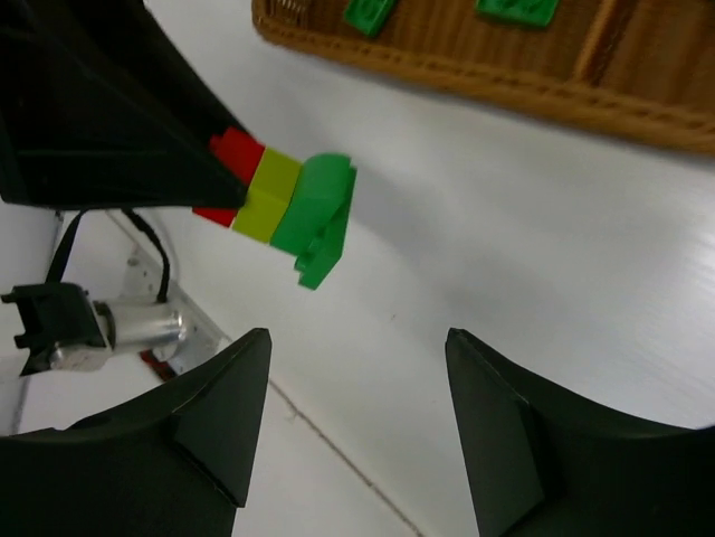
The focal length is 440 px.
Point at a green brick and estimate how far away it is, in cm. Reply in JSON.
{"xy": [326, 179], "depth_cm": 19.8}
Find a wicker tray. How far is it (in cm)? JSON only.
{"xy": [621, 67], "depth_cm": 26.0}
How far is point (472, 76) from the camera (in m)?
0.259
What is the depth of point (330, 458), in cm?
41.0
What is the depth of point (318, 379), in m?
0.418
